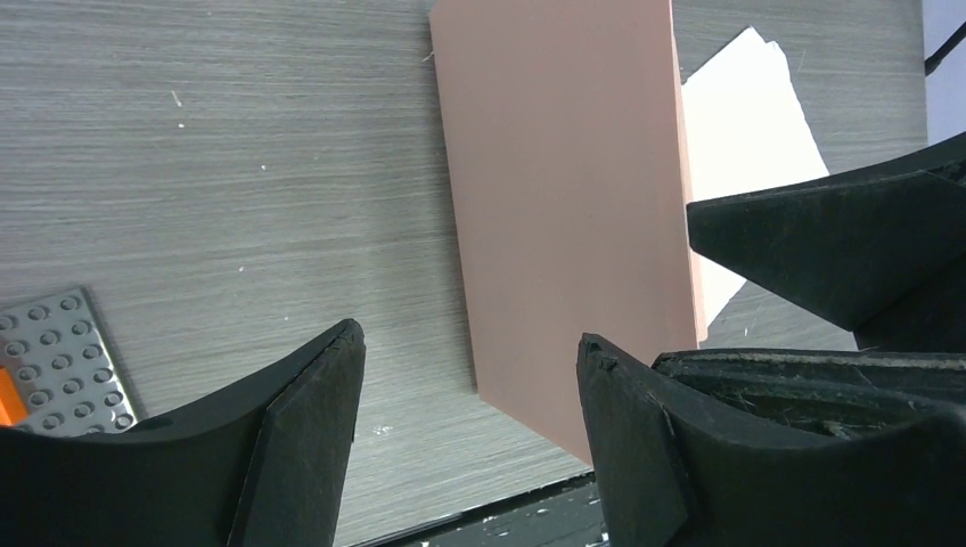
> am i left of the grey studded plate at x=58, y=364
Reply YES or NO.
NO
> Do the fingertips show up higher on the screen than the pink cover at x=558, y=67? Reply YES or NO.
NO.
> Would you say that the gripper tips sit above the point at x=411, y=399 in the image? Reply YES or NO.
YES.
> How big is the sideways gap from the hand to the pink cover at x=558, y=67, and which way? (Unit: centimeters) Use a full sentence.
Taken left-right from the claw, the pink cover at x=558, y=67 is located 4.2 cm right.
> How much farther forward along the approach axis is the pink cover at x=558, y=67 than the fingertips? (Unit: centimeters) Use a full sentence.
To be level with the pink cover at x=558, y=67, the gripper must still advance 15.5 cm.
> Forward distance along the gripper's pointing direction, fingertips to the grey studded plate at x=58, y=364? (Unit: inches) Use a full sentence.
Along the tool axis, the grey studded plate at x=58, y=364 sits beyond the tool tip by 2.7 in.
